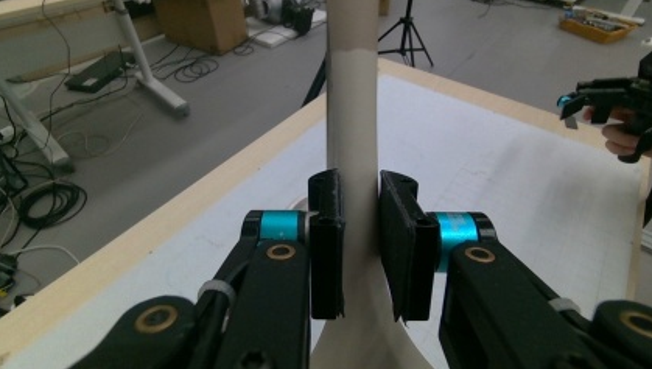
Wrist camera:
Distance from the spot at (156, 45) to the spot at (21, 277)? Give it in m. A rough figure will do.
1.69 metres or so.
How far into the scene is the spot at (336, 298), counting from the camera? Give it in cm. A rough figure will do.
8 centimetres or so.
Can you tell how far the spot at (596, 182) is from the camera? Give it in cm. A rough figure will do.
53 centimetres.
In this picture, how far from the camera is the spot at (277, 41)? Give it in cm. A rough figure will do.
Depth: 225 centimetres.
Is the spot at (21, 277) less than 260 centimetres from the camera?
Yes.
